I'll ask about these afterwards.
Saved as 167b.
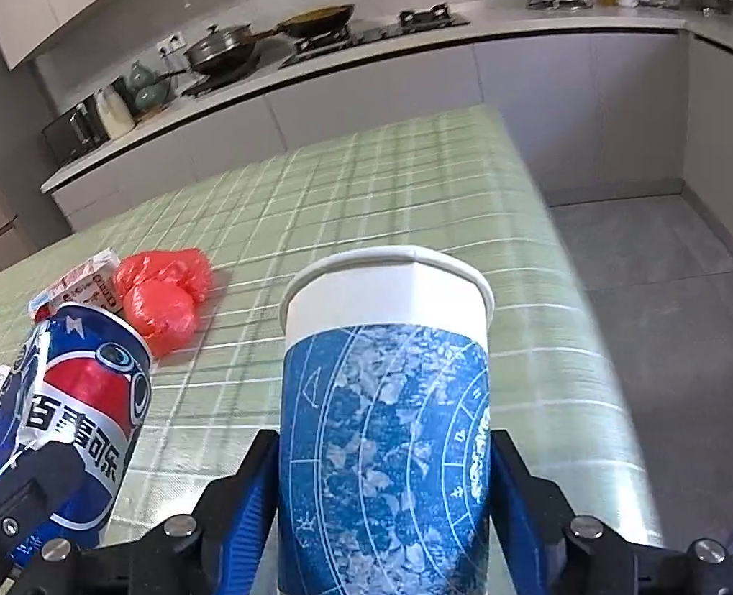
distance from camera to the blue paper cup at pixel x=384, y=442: 8.0 centimetres.
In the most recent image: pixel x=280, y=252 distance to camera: 35.4 centimetres.
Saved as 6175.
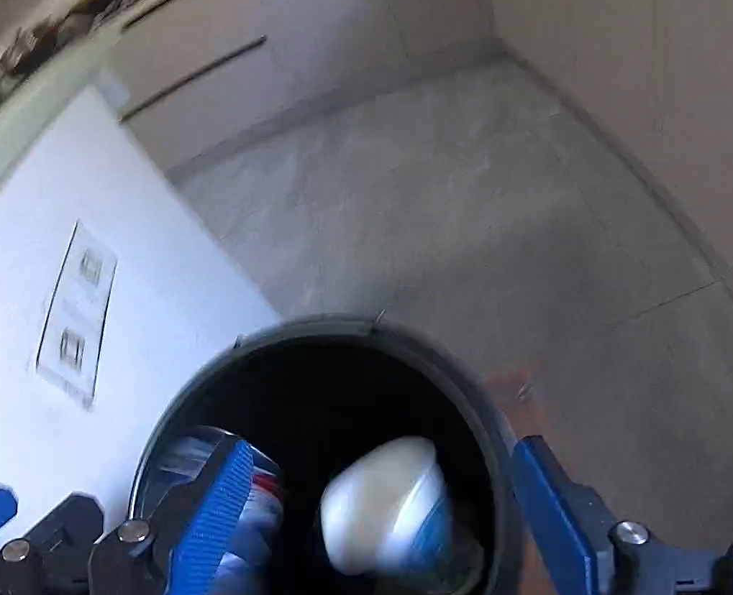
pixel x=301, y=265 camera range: 125.3 centimetres.
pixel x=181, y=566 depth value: 6.5 centimetres.
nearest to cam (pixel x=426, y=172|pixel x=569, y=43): Pixel x=569, y=43.
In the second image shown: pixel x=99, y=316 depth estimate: 43.8 centimetres.
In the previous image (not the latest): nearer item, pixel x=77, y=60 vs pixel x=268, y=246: Pixel x=268, y=246.
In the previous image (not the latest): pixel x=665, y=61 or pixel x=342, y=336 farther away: Pixel x=665, y=61.
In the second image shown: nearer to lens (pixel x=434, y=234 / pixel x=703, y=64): Pixel x=703, y=64.
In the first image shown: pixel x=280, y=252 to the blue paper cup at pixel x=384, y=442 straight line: 29.0 centimetres.
